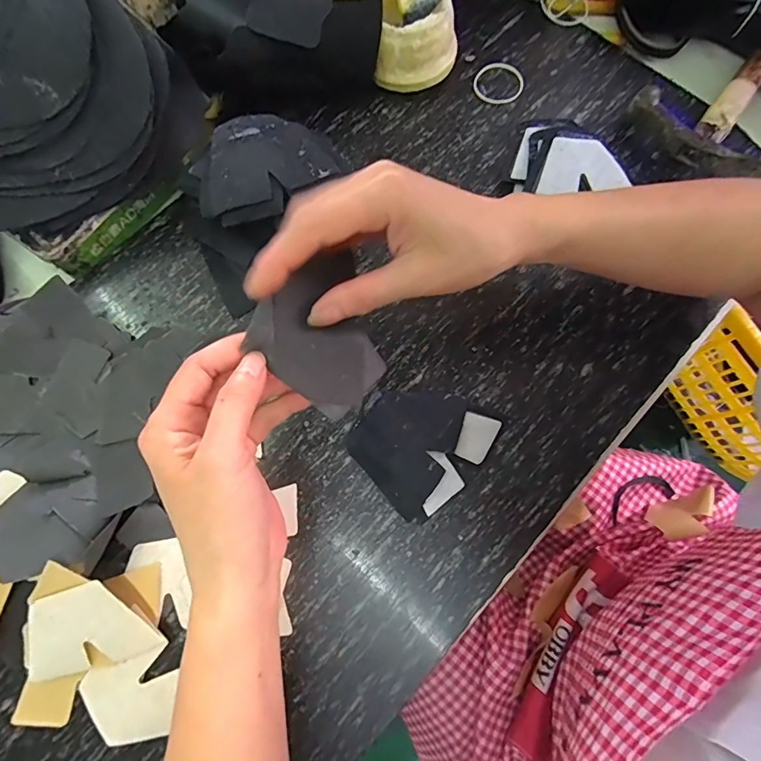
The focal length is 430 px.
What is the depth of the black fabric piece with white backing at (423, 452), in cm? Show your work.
Endpoints: (497, 419), (403, 518)
Real size ≈ 10.0 cm
Apparent size = √((497 − 403)² + (518 − 419)²) = 137 px
Depth = focal length × real size / apparent size = 430 × 10.0 / 137 = 31.4 cm
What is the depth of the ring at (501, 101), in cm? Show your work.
Endpoints: (472, 84), (524, 84)
Real size ≈ 4.9 cm
Apparent size = 524 − 472 = 52 px
Depth = focal length × real size / apparent size = 430 × 4.9 / 52 = 40.5 cm
